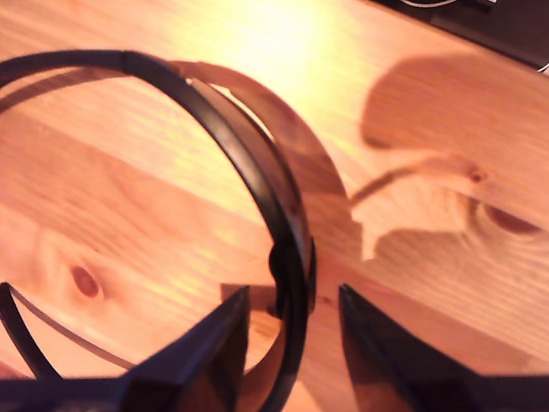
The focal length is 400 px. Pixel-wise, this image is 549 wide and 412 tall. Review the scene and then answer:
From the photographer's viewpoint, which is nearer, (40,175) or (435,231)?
(435,231)

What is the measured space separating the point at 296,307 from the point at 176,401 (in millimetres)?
46

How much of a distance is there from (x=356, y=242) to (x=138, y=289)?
101 mm

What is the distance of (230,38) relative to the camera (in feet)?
0.464

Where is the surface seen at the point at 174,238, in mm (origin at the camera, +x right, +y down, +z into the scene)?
(-42, 14, 171)

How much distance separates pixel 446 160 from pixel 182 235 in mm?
106

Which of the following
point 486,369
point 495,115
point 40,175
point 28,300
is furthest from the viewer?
point 28,300

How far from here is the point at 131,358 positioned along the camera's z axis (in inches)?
7.75

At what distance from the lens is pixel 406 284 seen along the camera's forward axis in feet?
0.498

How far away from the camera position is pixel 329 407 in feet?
0.582

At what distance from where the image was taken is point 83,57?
5.97 inches

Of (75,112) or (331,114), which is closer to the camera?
(331,114)

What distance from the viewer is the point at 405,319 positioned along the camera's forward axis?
0.512 ft

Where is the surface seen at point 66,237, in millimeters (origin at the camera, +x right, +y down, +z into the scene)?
(-94, 14, 184)

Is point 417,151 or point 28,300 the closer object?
point 417,151

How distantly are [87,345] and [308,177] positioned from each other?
142mm

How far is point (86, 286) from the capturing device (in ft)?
0.624

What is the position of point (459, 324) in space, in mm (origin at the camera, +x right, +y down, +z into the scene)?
(70, 45, 151)

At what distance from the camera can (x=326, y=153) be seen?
0.145 m

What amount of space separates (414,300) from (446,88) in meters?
0.077

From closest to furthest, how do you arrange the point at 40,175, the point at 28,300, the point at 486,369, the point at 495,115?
the point at 495,115, the point at 486,369, the point at 40,175, the point at 28,300

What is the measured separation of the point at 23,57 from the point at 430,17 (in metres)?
0.149

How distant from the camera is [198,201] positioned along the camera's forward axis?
0.534ft
